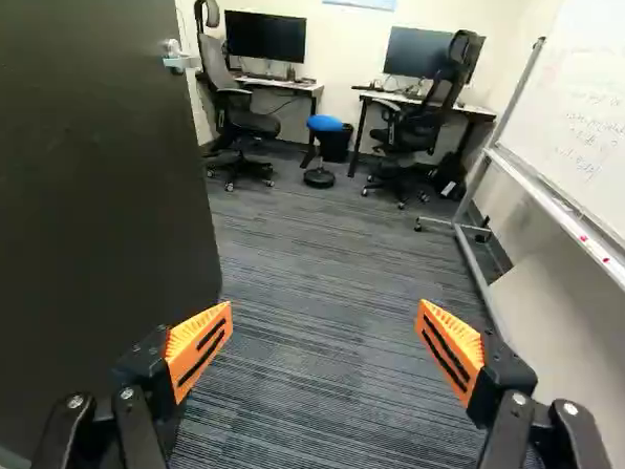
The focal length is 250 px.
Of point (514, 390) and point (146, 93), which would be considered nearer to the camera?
point (514, 390)

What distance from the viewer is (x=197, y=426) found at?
32.65 inches

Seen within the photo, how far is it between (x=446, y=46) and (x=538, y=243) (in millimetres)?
1992

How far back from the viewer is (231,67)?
302.6 centimetres

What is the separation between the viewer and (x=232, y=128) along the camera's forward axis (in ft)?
6.753

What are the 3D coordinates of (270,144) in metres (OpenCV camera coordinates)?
(-0.569, -1.202, 3.458)

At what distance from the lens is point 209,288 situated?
1120 millimetres

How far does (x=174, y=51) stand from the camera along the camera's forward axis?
693mm

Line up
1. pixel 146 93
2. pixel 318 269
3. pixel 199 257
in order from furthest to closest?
pixel 318 269 > pixel 199 257 > pixel 146 93

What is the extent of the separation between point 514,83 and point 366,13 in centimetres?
150.1

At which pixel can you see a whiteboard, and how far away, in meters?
[591, 92], 0.929 meters

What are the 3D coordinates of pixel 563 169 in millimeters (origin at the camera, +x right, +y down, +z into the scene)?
(1021, -265, 997)

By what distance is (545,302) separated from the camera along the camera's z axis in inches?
41.50

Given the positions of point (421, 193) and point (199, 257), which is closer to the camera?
point (199, 257)

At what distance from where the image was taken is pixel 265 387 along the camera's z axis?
953 millimetres

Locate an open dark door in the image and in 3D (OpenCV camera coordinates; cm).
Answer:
(88, 199), at (-38.9, -5.9, 44.2)

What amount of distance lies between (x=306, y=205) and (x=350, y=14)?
6.422ft

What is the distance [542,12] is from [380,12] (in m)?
1.318

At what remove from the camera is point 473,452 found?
0.812 meters

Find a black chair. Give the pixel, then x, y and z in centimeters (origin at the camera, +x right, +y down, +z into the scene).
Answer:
(248, 122), at (-52.7, -91.3, 212.3)

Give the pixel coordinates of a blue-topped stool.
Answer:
(326, 124)
